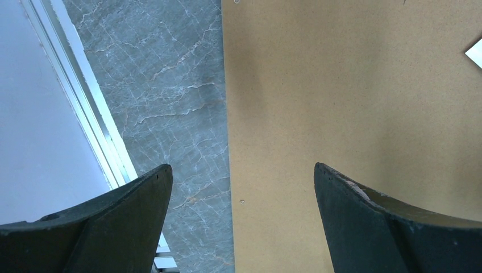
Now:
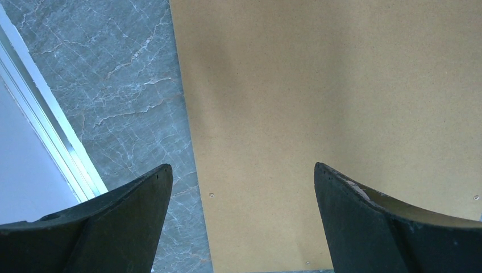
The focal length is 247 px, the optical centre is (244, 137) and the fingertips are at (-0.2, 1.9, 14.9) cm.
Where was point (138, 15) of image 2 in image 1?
[189, 19]
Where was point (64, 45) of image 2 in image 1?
[116, 45]
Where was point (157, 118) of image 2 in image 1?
[197, 121]
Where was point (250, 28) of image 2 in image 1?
[300, 38]
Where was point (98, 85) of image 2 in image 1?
[143, 85]
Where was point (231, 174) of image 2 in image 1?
[264, 183]
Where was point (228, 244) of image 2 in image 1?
[253, 251]
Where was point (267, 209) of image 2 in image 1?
[297, 221]
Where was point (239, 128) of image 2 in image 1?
[277, 139]
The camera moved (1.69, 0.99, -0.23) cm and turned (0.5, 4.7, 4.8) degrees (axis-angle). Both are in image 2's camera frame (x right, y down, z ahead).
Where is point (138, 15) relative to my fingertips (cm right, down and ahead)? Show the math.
Same point in image 1: (189, 19)
Lens distortion: small
Corrected for the turn = (189, 19) rotated by (-0.5, -4.7, -4.8) degrees = (158, 25)
Disparity in x = 158 − 138 = 20 px
Pixels from centre = 158 − 244 = -86 px
Depth = (focal length × move right − pixels from centre × move ahead) / disparity = (247 × 1.69 − (-86) × (-0.23)) / 20 = (417.43 − 19.78) / 20 = 397.65 / 20 = 19.9 cm
Right of the camera ≈ -8.7 cm
Down from the camera ≈ -10.0 cm
From the fingertips = (right, down, depth) − fingertips = (-8.7, -10.0, 19.9) − (-0.2, 1.9, 14.9) = (-8.5, -11.9, 5.0) cm
Would the fingertips close on that exact spot? no
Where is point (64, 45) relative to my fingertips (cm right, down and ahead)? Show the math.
Same point in image 1: (116, 45)
Lens distortion: small
Corrected for the turn = (116, 45) rotated by (-0.5, -4.7, -4.8) degrees = (82, 55)
Disparity in x = 82 − 64 = 18 px
Pixels from centre = 82 − 244 = -162 px
Depth = (focal length × move right − pixels from centre × move ahead) / disparity = (247 × 1.69 − (-162) × (-0.23)) / 18 = (417.43 − 37.26) / 18 = 380.17 / 18 = 21.1 cm
Right of the camera ≈ -15.7 cm
Down from the camera ≈ -7.9 cm
From the fingertips = (right, down, depth) − fingertips = (-15.7, -7.9, 21.1) − (-0.2, 1.9, 14.9) = (-15.5, -9.8, 6.2) cm
Would the fingertips close on that exact spot? no
